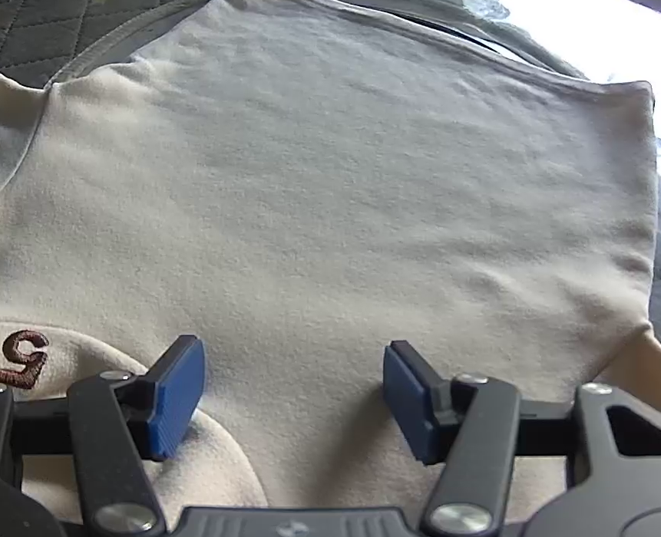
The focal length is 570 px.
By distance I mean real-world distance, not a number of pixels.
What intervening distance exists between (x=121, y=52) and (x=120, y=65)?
40mm

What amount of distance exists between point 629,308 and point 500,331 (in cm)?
5.0

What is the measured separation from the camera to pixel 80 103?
0.238 m

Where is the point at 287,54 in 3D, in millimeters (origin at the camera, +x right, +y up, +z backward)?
(-24, 120, -304)

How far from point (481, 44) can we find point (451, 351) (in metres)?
0.250

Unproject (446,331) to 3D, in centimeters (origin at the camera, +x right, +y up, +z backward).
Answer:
(3.9, -2.1, -18.8)

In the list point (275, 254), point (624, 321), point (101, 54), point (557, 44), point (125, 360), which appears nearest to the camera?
point (125, 360)

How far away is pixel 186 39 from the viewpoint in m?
0.302

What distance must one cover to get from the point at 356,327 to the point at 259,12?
0.793ft

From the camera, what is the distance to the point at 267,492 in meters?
0.145

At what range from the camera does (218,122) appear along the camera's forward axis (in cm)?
25.6

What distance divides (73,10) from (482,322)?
0.331m

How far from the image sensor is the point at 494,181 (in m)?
0.247

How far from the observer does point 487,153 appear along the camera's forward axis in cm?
26.2

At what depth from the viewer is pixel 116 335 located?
0.171m

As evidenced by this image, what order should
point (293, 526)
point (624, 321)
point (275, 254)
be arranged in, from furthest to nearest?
1. point (275, 254)
2. point (624, 321)
3. point (293, 526)

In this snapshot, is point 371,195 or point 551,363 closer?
point 551,363

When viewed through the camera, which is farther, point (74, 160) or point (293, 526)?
point (74, 160)

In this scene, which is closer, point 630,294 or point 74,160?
point 630,294

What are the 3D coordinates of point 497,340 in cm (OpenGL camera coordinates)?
(5.6, -2.5, -18.6)

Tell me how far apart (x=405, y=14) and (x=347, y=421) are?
0.994ft

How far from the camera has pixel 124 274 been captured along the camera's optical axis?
0.189 m

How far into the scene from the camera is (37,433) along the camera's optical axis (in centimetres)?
8.4
